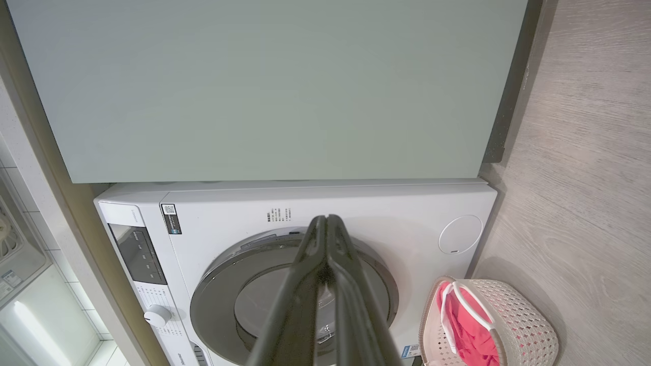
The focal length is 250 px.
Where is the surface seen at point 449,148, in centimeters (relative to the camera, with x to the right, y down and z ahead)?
(25.2, -11.4, 50.5)

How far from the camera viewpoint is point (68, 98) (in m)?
0.374

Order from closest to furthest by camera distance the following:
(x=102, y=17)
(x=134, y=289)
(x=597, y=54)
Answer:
(x=102, y=17)
(x=597, y=54)
(x=134, y=289)

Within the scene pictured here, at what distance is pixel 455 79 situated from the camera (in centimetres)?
44.5

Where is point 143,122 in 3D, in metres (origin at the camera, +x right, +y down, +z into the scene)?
(-0.306, -0.137, 0.408)

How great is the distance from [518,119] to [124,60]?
2.468 ft

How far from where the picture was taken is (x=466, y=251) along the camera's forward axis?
24.84 inches

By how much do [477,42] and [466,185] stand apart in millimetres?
285

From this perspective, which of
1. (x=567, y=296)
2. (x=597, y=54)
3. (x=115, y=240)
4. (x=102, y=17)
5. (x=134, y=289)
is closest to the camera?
(x=102, y=17)

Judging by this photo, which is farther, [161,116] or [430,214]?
[430,214]

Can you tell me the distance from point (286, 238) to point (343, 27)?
38.1cm

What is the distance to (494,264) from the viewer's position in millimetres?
617

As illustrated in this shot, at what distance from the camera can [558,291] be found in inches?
17.92

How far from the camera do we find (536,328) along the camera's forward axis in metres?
0.445

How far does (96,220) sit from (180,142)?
0.276 metres

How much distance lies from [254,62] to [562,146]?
0.566 metres

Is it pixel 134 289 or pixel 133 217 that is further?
pixel 134 289

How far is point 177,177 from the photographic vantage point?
45.7cm

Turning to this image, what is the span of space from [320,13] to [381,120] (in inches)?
7.78

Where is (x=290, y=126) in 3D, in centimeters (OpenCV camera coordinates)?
(-6.5, -14.0, 44.4)

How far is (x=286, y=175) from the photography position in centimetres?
48.4

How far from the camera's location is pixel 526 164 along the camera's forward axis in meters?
0.521
